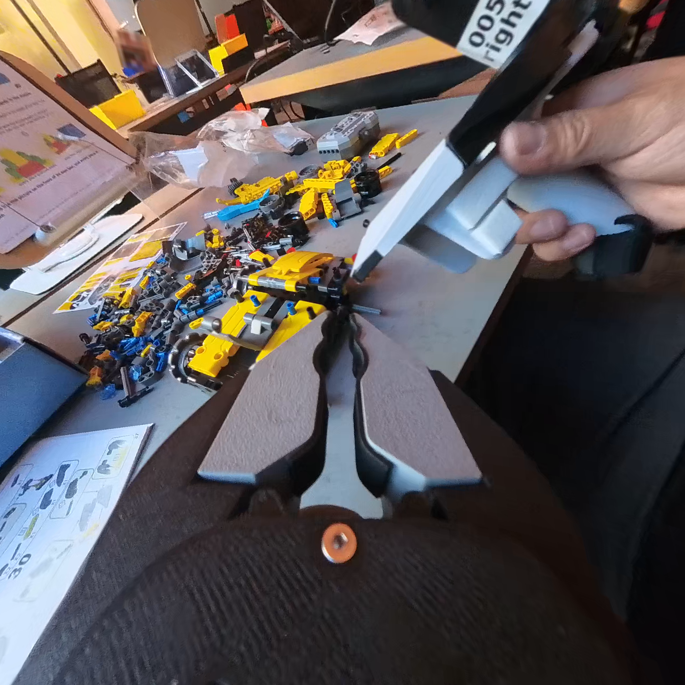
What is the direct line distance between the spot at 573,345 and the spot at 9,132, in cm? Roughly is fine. 76 centimetres
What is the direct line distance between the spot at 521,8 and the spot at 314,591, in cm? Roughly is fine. 25 centimetres
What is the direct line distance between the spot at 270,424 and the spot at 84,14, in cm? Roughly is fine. 832 centimetres
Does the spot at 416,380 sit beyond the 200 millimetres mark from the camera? no
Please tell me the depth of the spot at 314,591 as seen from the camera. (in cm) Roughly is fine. 4 centimetres
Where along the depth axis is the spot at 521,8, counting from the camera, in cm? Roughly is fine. 15 centimetres
